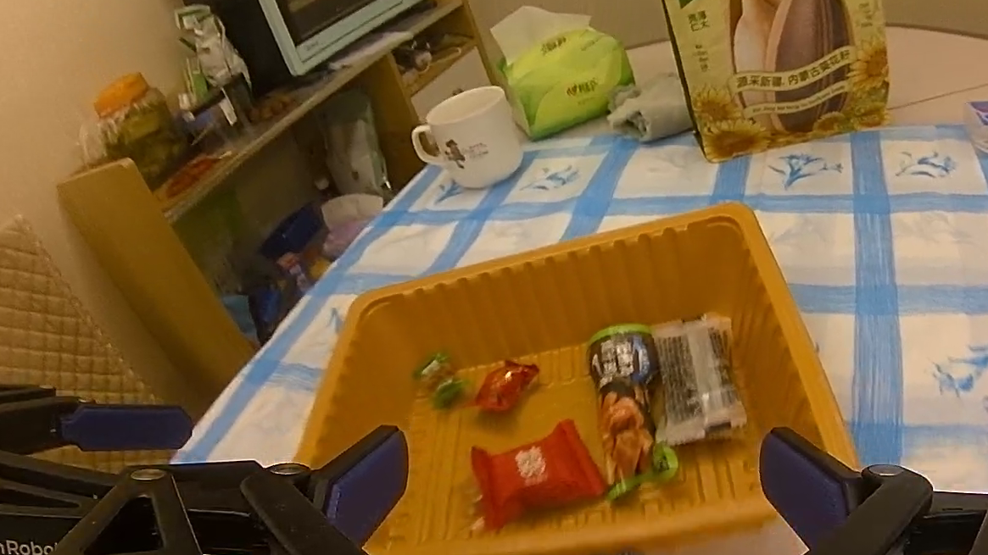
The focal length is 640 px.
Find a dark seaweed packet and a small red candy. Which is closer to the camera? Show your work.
Dark seaweed packet: pixel (701, 380), depth ≈ 33.9 cm
Small red candy: pixel (506, 382), depth ≈ 38.7 cm
Comparison: 33.9 < 38.7
Answer: dark seaweed packet
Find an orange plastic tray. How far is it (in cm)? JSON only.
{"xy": [790, 308], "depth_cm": 30.6}
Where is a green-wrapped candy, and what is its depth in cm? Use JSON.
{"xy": [440, 376], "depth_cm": 41.6}
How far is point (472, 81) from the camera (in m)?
1.415
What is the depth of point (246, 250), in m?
1.236
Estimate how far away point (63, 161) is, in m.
0.880
